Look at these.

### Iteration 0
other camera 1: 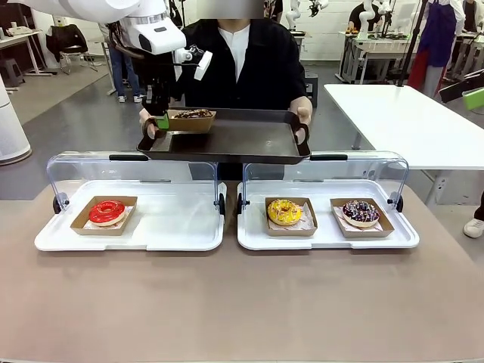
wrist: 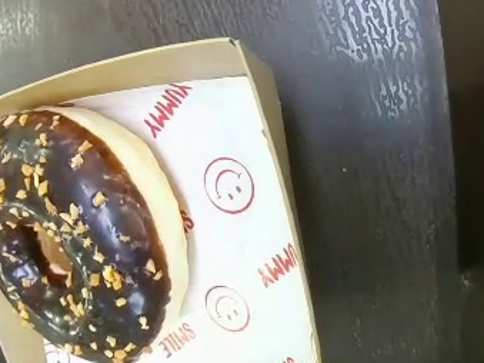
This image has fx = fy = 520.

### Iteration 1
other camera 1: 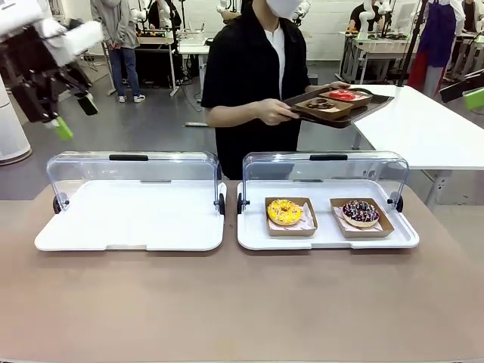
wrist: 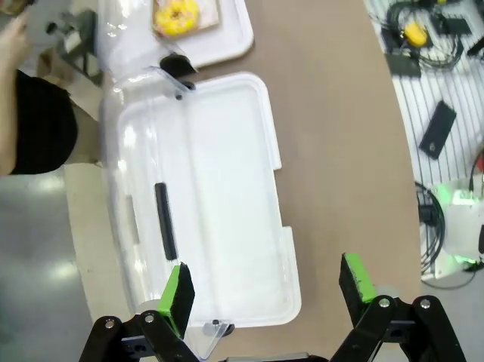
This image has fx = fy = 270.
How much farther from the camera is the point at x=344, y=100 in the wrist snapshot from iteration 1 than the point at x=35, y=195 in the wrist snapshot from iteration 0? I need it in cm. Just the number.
31.2
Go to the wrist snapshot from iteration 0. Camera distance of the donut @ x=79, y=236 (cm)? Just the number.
14.2
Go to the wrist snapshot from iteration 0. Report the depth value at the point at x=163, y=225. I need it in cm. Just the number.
14.4
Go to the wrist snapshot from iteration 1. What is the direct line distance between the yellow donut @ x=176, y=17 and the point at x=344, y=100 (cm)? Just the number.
37.5
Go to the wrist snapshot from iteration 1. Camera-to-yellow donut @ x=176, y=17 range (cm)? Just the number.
47.7
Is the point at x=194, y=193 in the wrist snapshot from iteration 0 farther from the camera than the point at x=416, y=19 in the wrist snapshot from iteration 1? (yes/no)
no
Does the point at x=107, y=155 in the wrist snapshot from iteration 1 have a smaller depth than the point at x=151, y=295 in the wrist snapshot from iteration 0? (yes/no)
no
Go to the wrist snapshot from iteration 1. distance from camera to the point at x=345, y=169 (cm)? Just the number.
46.2
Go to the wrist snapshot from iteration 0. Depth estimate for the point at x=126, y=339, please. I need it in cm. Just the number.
15.1
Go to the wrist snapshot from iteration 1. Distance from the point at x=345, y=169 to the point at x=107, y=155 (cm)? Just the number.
46.1
